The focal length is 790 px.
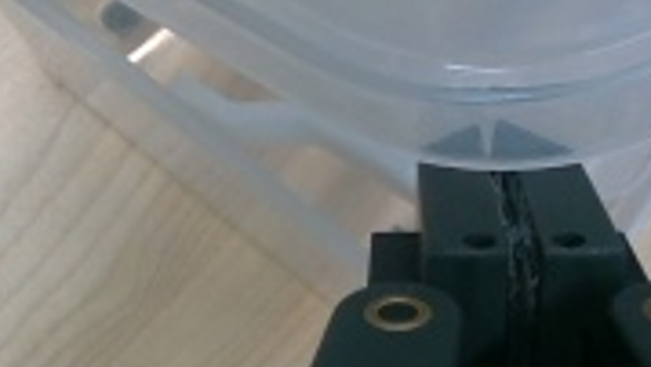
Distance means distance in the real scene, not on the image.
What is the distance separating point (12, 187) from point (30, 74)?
0.038 meters

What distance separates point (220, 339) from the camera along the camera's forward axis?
0.249m

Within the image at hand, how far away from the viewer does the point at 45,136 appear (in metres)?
0.262

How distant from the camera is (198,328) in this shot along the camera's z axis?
24.9 centimetres

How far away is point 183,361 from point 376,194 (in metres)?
0.081

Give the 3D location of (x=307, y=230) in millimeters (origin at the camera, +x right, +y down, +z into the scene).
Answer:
(-5, 15, 258)

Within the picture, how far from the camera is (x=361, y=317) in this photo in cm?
7.8

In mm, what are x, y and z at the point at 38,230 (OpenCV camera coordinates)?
(-87, 15, 254)

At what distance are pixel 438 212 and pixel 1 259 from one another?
7.60 inches

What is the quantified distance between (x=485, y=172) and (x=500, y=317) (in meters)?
0.028

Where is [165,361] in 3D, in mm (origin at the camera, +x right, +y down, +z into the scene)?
(-48, 54, 246)

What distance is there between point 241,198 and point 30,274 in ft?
0.219

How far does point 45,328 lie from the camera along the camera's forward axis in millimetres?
247

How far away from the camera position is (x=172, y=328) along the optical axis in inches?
9.79

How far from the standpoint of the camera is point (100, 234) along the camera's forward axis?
25.5 centimetres

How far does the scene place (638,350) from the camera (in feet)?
0.221

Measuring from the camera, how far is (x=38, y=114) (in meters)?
0.264
